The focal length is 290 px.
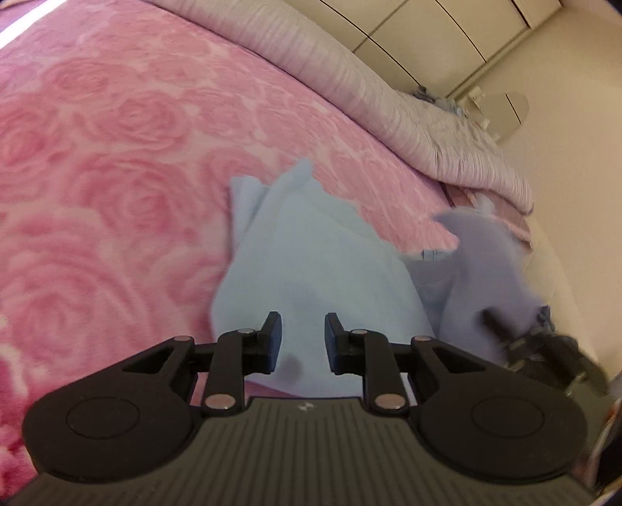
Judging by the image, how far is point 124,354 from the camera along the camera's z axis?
0.133 m

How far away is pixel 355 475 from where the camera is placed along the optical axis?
0.041 metres

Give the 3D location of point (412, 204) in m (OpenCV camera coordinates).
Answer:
(0.254, -0.112, 0.650)

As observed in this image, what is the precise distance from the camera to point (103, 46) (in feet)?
0.842

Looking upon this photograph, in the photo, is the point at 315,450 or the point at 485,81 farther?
the point at 485,81

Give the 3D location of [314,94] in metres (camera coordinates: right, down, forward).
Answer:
(0.024, -0.375, 0.628)

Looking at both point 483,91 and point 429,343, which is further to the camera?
point 483,91

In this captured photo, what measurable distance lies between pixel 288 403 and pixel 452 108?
1973 mm

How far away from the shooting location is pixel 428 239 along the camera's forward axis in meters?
0.595

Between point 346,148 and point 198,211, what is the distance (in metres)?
0.411

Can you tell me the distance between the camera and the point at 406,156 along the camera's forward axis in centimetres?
78.5

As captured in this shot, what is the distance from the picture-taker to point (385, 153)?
2.395 feet

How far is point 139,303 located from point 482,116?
7.206ft

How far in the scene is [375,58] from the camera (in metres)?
1.692

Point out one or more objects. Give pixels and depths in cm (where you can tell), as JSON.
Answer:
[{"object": "light blue garment", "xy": [311, 268]}, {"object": "rolled lilac-grey quilt", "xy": [389, 97], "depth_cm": 75.6}, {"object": "pink rose-patterned bed cover", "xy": [117, 163], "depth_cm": 19.7}]

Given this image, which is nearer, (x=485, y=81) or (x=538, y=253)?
(x=538, y=253)

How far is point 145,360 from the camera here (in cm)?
7.9

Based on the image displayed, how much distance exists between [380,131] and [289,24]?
36.8 centimetres
